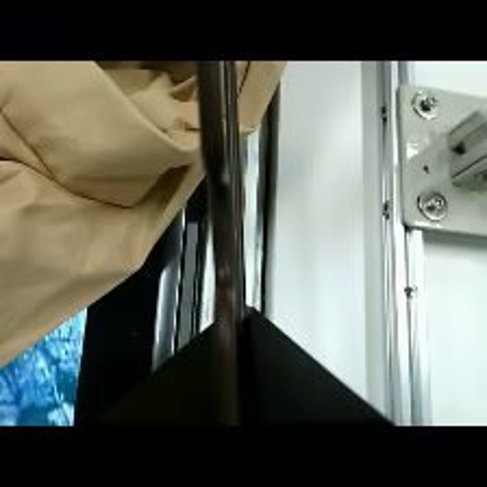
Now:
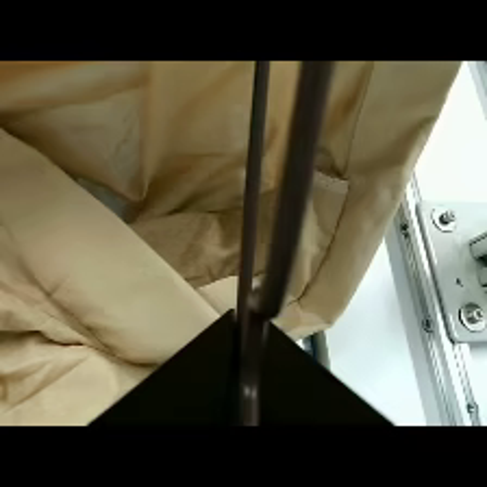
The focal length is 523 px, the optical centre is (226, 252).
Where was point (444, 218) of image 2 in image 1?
[425, 104]
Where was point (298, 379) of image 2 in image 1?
on the gripper
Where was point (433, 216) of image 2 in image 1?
[416, 101]
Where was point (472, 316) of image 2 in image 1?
[432, 204]
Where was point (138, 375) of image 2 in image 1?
[66, 198]
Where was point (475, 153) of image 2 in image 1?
out of view
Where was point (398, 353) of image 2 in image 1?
[350, 233]
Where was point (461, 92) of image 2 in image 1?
out of view
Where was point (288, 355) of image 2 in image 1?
on the gripper
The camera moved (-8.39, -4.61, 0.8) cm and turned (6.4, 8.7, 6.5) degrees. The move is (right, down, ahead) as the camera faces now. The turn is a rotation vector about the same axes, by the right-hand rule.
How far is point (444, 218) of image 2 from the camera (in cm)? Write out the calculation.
Same point in image 1: (425, 104)
Lens distortion: small
With the camera's turn undone = (425, 104) rotated by (-6.4, -8.7, -6.5) degrees = (321, 155)
Disparity in x = 321 − 444 = -123 px
Pixels from centre = 321 − 226 = 95 px
Depth = (focal length × move right − pixels from centre × move ahead) / disparity = (523 × (-8.39) − 95 × 0.8) / (-123) = (-4387.97 − 76) / (-123) = -4463.97 / (-123) = 36.3 cm
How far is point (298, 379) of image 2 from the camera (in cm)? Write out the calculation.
Same point in image 1: it moves with the camera, so can't triangulate
Depth ≈ 7.8 cm
